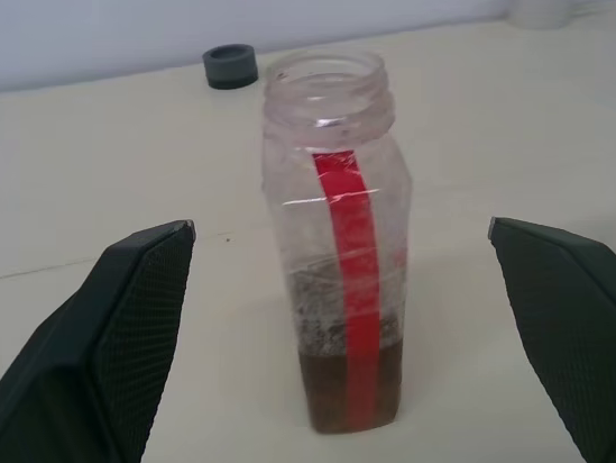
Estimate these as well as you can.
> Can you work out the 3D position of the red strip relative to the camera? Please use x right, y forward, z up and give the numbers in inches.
(0.4, 5.6, 0.3)
